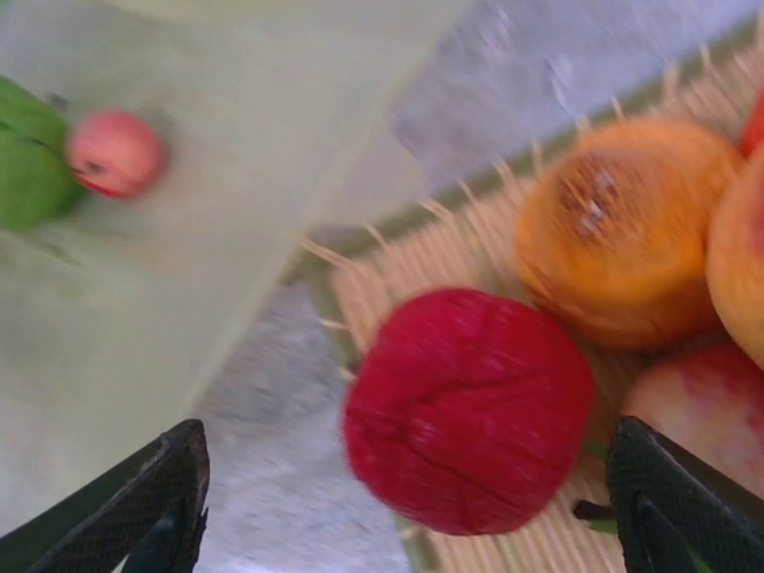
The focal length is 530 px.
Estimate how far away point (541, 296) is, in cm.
15.2
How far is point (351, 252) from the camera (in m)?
0.20
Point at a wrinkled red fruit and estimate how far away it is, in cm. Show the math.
Pixel: (471, 394)
Endpoints: (424, 525), (510, 300)
Size in the image = √((510 − 424)² + (525 − 300)²) = 241 px
Physical size ≈ 6.0 cm
Distance from the camera = focal length × physical size ÷ size in the image = 530 × 6.0 ÷ 241 = 13.2 cm
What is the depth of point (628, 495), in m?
0.09
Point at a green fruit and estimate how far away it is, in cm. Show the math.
Pixel: (20, 183)
Endpoints: (22, 88), (22, 229)
Size in the image = 229 − 88 = 141 px
Physical size ≈ 7.0 cm
Distance from the camera = focal length × physical size ÷ size in the image = 530 × 7.0 ÷ 141 = 26.3 cm
